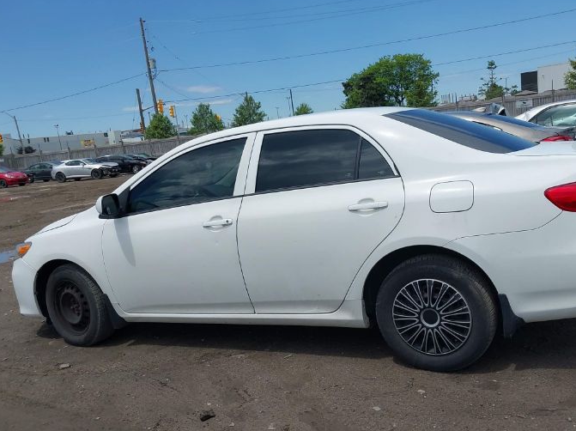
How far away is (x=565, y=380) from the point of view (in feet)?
11.3

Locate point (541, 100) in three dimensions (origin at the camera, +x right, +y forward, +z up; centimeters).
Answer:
(1343, 3045, 608)

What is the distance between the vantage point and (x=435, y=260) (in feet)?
11.7

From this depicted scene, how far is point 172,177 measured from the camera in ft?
15.3

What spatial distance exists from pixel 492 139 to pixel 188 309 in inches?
101

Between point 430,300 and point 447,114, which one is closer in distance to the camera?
point 430,300

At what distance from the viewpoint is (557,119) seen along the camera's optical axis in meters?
10.9

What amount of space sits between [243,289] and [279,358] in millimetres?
608

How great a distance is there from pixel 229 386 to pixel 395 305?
4.15 feet

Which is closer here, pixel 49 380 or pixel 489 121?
pixel 49 380

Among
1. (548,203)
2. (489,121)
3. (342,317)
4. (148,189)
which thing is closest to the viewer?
(548,203)

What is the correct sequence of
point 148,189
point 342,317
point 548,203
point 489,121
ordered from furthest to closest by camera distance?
point 489,121 → point 148,189 → point 342,317 → point 548,203

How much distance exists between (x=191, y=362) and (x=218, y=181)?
1.40 m

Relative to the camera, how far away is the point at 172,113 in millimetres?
56111

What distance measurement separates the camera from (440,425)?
312 cm

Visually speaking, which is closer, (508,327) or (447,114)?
(508,327)

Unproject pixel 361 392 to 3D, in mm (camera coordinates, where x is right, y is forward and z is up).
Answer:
(467, 3623, -1122)

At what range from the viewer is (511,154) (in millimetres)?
3589

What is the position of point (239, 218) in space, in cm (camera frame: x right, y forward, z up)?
(-35, 415, -2)

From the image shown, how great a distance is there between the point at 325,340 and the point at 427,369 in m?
1.05

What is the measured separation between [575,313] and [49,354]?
13.7 ft

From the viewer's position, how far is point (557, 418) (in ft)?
9.99

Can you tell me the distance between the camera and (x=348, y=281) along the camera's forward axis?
3833mm
